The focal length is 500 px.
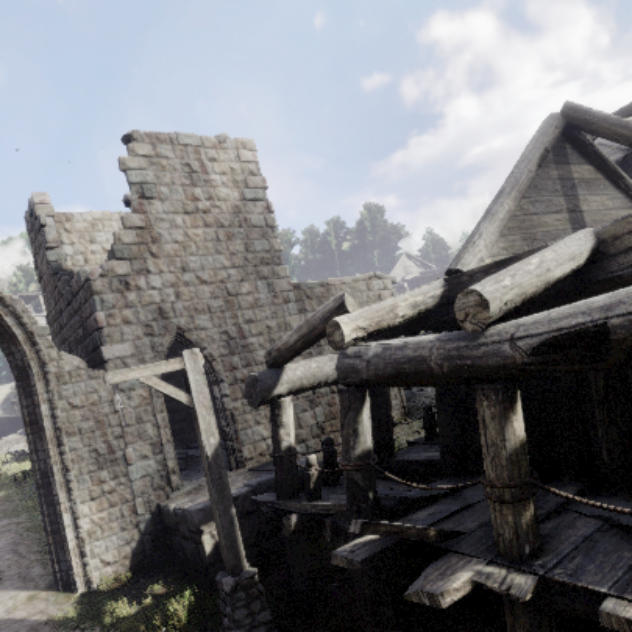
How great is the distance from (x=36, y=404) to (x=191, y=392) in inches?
199

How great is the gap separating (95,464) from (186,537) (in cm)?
275

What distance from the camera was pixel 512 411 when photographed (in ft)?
15.9

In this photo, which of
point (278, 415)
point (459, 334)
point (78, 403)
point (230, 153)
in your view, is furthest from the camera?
point (230, 153)

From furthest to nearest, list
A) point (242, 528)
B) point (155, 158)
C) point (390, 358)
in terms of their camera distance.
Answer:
point (155, 158)
point (242, 528)
point (390, 358)

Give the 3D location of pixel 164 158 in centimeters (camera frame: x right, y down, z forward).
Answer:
(-431, -444, 1398)

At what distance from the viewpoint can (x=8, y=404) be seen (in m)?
40.3

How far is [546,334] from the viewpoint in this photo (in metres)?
4.36

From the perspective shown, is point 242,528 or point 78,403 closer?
point 242,528

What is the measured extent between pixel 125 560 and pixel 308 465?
6093 millimetres

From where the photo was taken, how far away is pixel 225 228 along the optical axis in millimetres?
14651

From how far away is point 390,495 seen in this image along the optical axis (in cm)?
790

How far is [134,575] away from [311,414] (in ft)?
21.1

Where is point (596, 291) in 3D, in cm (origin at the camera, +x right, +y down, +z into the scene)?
(326, -28, 620)

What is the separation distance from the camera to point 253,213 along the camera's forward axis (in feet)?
50.6

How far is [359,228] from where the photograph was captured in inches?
2852

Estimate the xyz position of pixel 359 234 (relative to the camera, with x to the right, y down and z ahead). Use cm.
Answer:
(593, -1142, 7239)

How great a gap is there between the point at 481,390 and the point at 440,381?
0.53m

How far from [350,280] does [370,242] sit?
54.8 meters

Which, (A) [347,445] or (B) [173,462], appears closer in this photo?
(A) [347,445]

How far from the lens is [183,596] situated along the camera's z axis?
8755mm

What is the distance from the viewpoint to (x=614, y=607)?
3921mm

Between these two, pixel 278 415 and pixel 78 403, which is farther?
pixel 78 403
